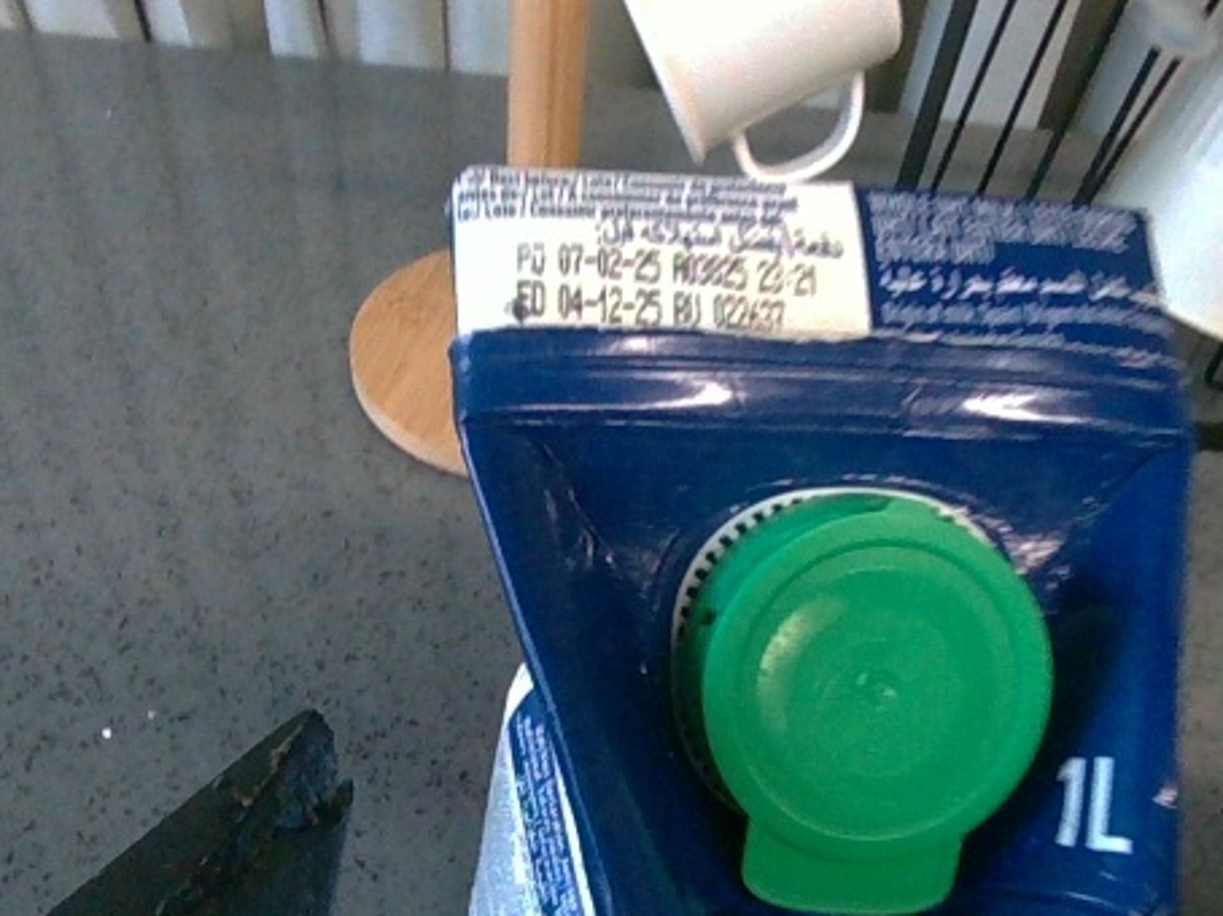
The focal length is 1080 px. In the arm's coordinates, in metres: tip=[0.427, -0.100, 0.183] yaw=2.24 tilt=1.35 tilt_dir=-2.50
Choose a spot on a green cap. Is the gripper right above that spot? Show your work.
Green cap: at (866, 688)
Spot straight below the gripper: (768, 728)
Error right in the image ≈ 0.003 m
Error up in the image ≈ -0.010 m (measured in the arm's xy plane; from this camera angle, the point appears above the landing spot)
Image right, in the arm's axes = (cos(yaw), sin(yaw)) = (cos(2.24), sin(2.24)) = (-0.620, 0.784)
Image up, in the arm's axes = (-sin(yaw), cos(yaw)) = (-0.784, -0.620)
Move = error right × image right + error up × image up = 0.003 × (-0.620, 0.784) + (-0.010) × (-0.784, -0.620) = (0.006, 0.009) m
New position = tip + move = (0.427, -0.100) + (0.006, 0.009) = (0.433, -0.091) m
Distance to move = √(0.006² + 0.009²) = 0.011 m
Lined up (within 0.02 m)? 0.011 < 0.02, so yes
